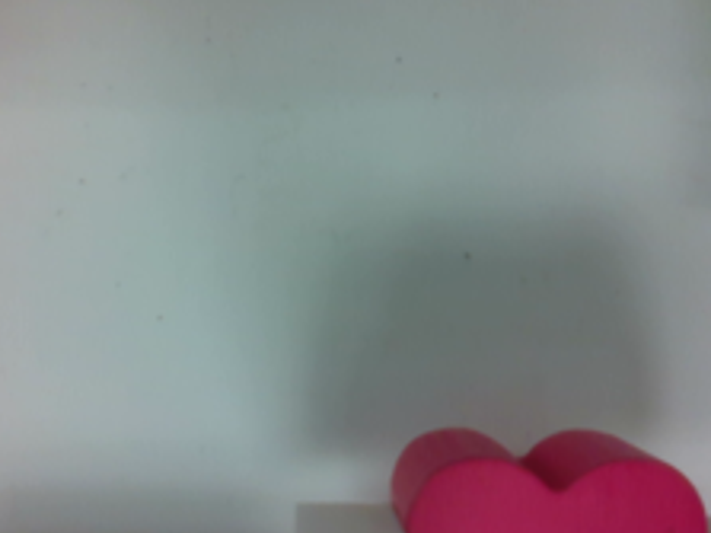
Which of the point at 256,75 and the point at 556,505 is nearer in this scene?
the point at 556,505

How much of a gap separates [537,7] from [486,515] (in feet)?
0.302

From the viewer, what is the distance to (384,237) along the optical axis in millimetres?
174

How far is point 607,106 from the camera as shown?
178mm

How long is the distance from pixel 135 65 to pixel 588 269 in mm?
88

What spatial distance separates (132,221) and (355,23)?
52 mm

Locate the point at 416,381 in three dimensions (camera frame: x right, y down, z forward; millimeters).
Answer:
(11, 21, 175)

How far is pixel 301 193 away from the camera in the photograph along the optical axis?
0.562 ft

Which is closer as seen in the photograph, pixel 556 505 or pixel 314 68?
pixel 556 505

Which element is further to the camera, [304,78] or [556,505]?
[304,78]

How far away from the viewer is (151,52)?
0.549 feet

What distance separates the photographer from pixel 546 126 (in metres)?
0.177

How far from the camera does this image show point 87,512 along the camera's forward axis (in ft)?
0.553

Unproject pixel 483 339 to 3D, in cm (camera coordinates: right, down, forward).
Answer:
(2.3, 1.3, 17.6)

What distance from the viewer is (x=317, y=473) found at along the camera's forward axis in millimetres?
173

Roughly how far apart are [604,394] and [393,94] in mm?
66

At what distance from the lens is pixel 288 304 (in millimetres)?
172

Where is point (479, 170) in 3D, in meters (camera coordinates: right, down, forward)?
(0.022, -0.017, 0.175)

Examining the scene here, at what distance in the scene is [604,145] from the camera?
7.01 inches

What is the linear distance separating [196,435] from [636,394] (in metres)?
0.080
